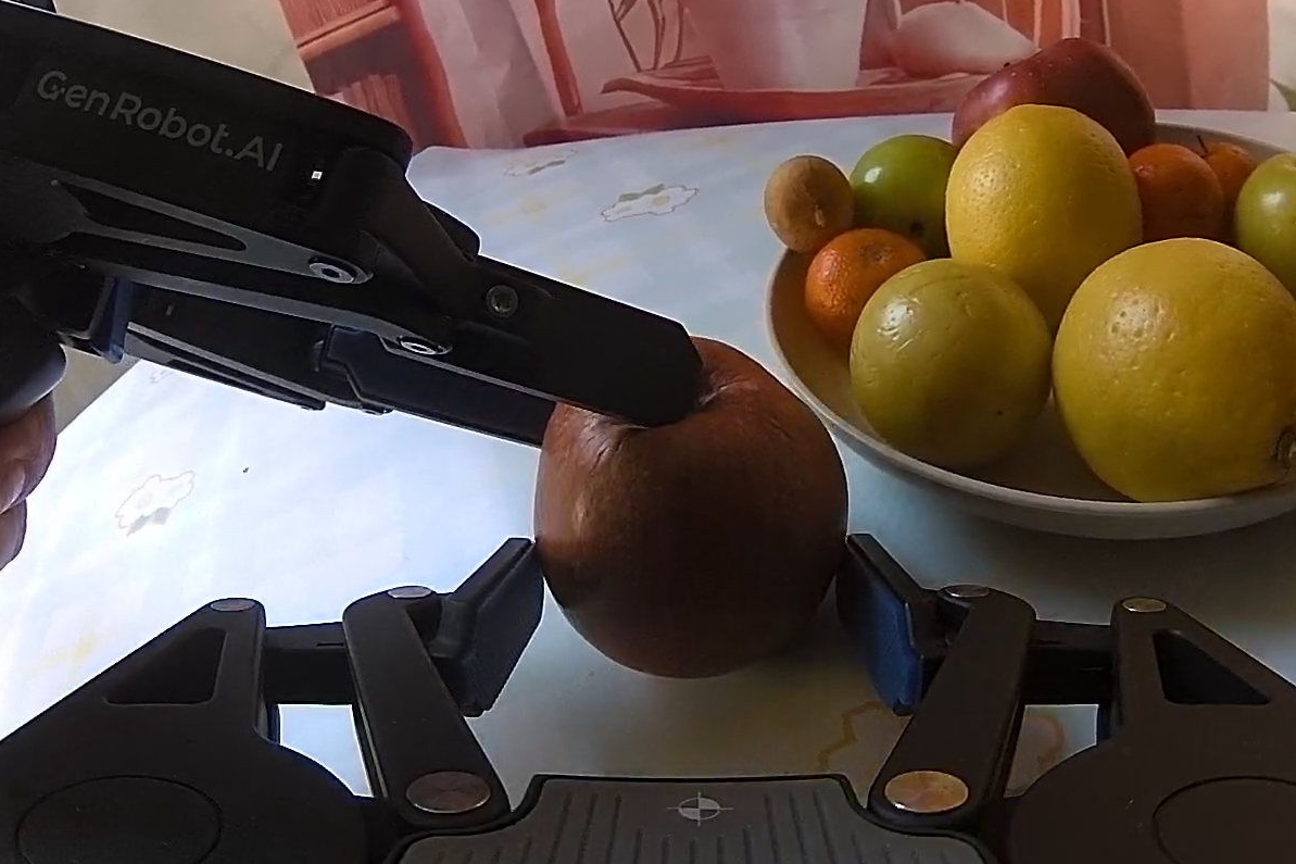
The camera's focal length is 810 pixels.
Query: Confirm or deny: the brown apple at 695,540 is wider than 3 in. True or false?
Result: false
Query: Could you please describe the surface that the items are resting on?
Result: The items are on a table covered with a pale, flower-patterned tablecloth.
Query: If I'm looking through this camera, how far away is the white oval bowl at 999,491? No need to be exact. Tell me briefly.
Result: About 6 in.
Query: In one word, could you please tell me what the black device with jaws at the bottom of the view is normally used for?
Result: Gripping
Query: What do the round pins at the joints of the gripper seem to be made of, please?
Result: Shiny metal
